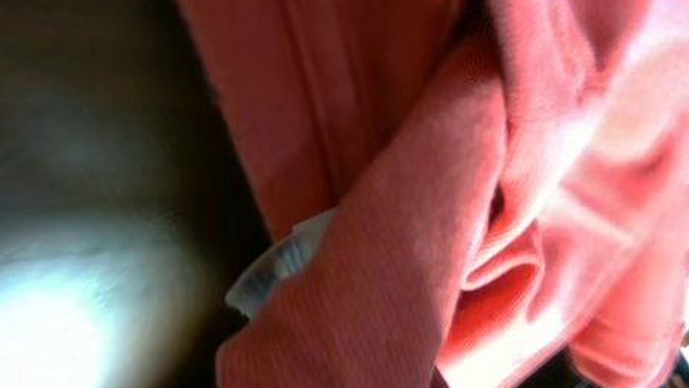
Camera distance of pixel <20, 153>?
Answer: 6.9 cm
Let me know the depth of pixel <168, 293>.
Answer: 9.9 cm
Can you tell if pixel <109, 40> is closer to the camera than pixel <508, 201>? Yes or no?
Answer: yes
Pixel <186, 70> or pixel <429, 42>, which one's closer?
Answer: pixel <186, 70>
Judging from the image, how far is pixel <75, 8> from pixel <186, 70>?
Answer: 1.8 cm
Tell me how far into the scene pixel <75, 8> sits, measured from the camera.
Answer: 6.4 cm
